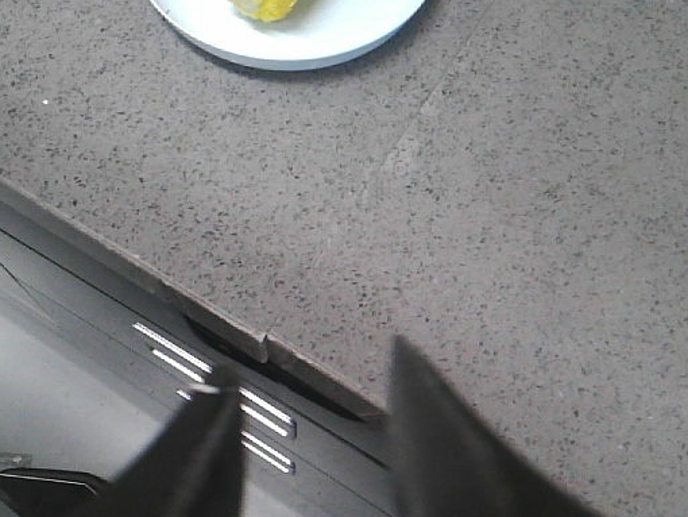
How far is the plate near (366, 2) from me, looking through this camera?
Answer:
From the lens, the plate near (366, 2) is about 401 mm away.
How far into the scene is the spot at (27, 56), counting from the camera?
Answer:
Looking through the camera, the spot at (27, 56) is about 369 mm away.
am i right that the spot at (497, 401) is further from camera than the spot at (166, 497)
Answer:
Yes.
